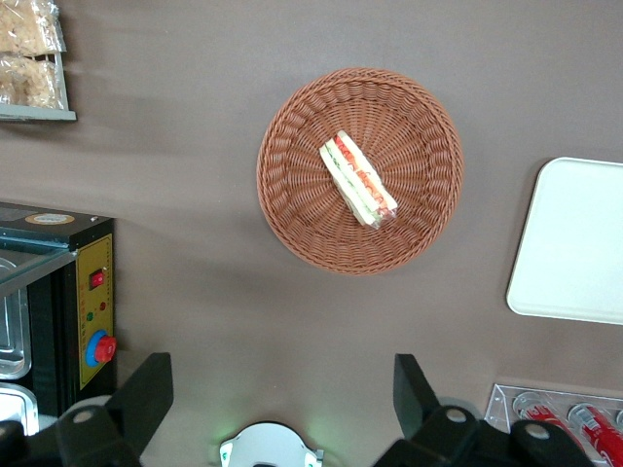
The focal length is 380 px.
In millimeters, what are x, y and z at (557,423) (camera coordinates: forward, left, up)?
(623, -403, -307)

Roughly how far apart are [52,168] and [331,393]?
612mm

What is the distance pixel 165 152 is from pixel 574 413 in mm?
850

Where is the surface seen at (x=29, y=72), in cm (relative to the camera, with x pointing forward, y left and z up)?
(54.2, 41.0, 24.0)

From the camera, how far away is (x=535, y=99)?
1.829 ft

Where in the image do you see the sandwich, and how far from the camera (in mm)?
(357,180), 503 mm

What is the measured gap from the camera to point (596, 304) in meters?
0.642

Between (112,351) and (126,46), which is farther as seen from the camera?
(112,351)

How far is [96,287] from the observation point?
581mm

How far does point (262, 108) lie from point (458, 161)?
29.6 cm

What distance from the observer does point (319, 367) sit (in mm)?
688

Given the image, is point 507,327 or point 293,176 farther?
point 507,327

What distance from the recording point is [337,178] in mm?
519

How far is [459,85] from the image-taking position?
0.554m

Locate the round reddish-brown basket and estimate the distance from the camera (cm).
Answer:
[292, 204], 59.3 cm

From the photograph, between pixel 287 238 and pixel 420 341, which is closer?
pixel 287 238

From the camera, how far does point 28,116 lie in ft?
1.671

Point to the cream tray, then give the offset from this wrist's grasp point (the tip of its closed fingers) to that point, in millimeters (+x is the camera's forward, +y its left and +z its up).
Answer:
(573, 244), offset (451, -437, 42)

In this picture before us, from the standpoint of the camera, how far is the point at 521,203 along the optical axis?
60.0 cm

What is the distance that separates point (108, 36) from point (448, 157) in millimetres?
521
